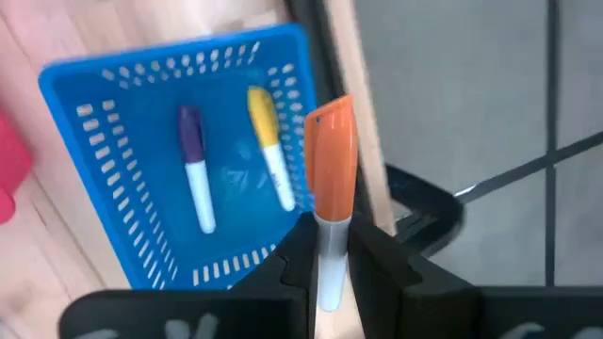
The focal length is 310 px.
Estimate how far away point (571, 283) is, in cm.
186.2
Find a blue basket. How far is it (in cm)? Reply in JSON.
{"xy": [114, 94], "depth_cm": 16.8}
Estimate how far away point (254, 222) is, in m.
0.224
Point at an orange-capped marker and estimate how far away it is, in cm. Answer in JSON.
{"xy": [330, 130], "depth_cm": 8.2}
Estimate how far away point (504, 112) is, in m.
1.333
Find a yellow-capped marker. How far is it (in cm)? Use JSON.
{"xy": [260, 104], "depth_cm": 19.1}
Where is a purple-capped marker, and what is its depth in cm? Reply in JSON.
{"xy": [189, 119], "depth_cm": 18.3}
